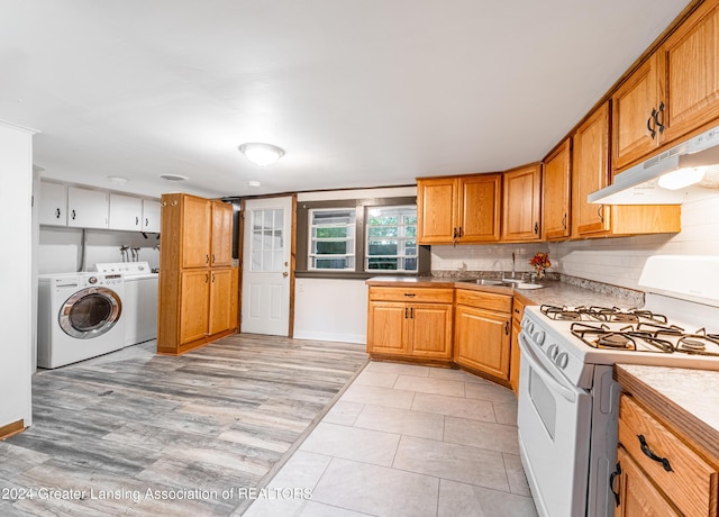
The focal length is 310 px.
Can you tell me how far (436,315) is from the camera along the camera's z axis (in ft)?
10.8

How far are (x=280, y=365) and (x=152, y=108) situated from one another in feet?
8.45

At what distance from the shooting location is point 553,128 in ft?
7.10

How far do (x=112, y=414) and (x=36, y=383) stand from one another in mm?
1200

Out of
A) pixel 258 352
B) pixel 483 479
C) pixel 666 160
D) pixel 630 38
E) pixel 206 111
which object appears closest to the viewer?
pixel 666 160

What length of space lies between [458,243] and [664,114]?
7.52 feet

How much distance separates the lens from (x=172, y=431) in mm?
2072

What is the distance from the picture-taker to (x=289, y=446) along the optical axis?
192 centimetres

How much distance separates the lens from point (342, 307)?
4.25 metres

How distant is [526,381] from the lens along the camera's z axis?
1665 mm

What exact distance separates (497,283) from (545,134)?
147 cm

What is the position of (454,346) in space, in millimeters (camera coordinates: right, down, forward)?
(1007, 936, 3244)

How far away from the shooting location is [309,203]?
4355 millimetres

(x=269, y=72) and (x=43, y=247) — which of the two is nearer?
(x=269, y=72)

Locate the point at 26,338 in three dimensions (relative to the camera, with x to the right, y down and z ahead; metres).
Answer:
(-2.30, 0.56, 2.12)

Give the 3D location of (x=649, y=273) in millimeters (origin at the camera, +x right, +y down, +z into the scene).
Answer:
(1550, 81, 1632)

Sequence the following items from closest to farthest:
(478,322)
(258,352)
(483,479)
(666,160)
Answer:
(666,160) → (483,479) → (478,322) → (258,352)

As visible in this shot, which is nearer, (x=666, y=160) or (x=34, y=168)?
(x=666, y=160)

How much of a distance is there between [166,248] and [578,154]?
420 cm

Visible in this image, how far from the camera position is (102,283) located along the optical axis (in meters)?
3.54

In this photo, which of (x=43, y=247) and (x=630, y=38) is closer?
(x=630, y=38)

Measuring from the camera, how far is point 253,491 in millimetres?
1549

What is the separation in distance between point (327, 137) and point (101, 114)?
147 centimetres
